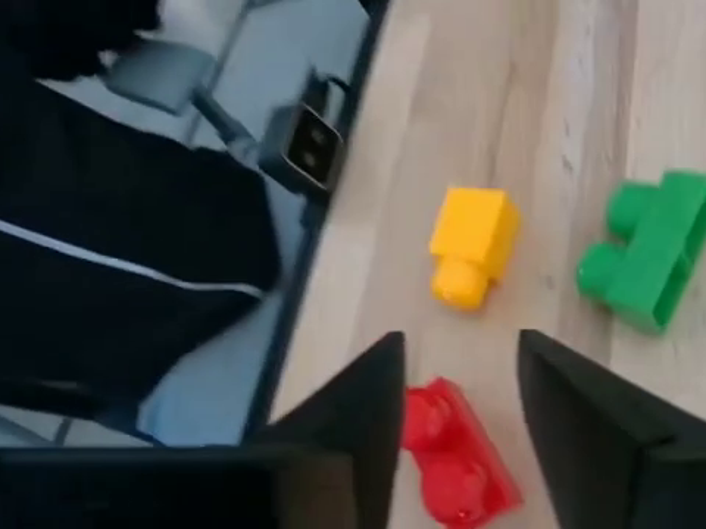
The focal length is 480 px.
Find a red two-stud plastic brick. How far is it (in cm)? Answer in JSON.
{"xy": [468, 487], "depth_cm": 19.1}
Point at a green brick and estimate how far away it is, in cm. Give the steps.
Position in the image: (633, 274)
Opposite edges: (615, 311), (684, 170)
Apparent size = sqrt((684 - 615)^2 + (311 - 170)^2) = 157 px
Real size: about 6.5 cm
Distance = focal length * real size / apparent size = 480 * 6.5 / 157 = 19.9 cm
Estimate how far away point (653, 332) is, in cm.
20.3
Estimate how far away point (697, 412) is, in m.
0.189
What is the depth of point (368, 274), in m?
0.290
